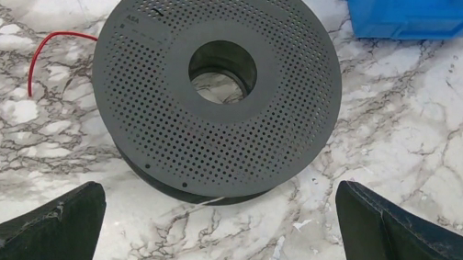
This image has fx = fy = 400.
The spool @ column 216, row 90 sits 242 mm from the gripper's fingertips.
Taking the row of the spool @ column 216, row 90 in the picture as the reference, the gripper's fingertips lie below it.
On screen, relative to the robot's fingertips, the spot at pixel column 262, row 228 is lower.
